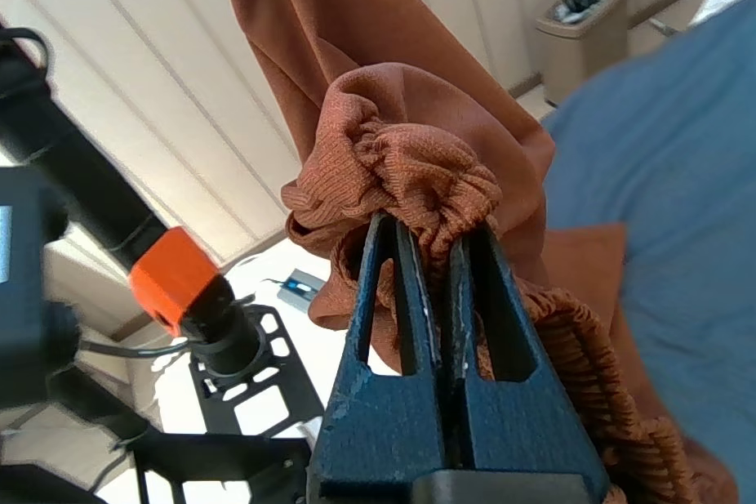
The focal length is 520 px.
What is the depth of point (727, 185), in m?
0.611
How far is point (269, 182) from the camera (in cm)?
169.1
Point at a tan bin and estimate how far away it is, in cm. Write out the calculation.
Location: (584, 46)
Opposite edges: (538, 46), (626, 34)
Size in the image = √((626 − 538)² + (46 − 34)²) = 89 px
Physical size ≈ 26.2 cm
Depth = focal length × physical size / size in the image = 520 × 26.2 / 89 = 153.1 cm
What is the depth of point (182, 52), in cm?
130.2
